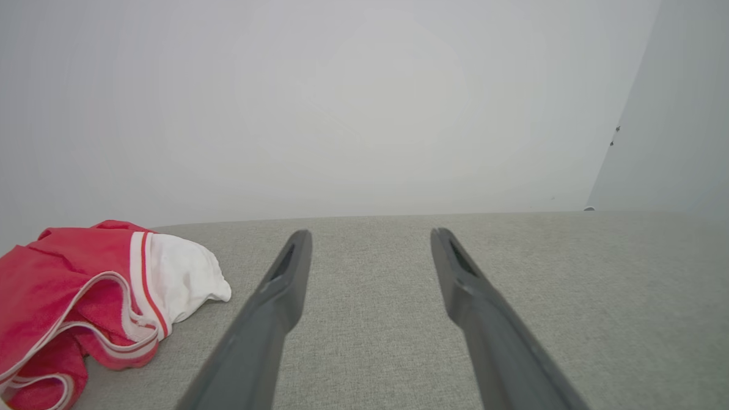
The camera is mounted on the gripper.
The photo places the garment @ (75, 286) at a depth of 23.6 centimeters.
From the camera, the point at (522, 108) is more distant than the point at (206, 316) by 31.5 centimeters.
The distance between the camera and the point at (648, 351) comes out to 25.2 centimeters.
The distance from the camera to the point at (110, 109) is 47.4 centimeters.
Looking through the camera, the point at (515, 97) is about 59.2 centimeters away.
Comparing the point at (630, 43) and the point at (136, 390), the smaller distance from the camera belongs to the point at (136, 390).
